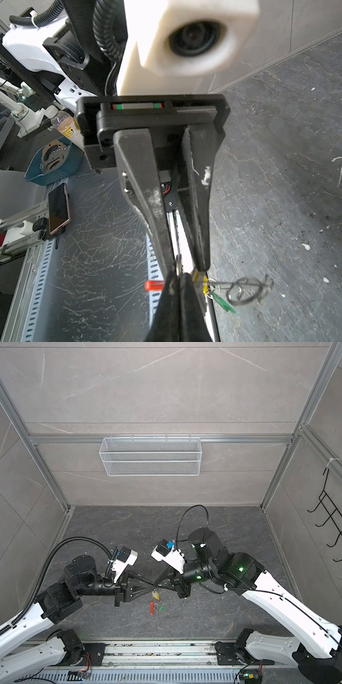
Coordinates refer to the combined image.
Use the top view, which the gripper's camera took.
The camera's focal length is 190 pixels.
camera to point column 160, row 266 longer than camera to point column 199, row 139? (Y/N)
N
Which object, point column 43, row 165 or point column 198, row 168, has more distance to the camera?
point column 43, row 165
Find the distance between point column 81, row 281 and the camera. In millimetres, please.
509 millimeters
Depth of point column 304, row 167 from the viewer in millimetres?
399 millimeters
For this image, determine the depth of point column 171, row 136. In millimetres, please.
130 millimeters
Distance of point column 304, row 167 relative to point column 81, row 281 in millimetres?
595 millimeters
